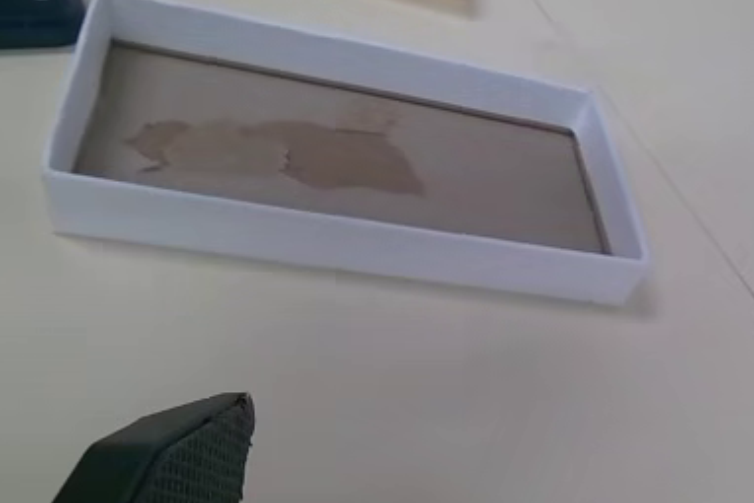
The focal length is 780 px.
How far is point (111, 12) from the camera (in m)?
0.25
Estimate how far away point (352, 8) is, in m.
0.31
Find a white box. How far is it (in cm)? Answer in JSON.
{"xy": [95, 208], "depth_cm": 19.8}
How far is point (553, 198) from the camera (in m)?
0.28
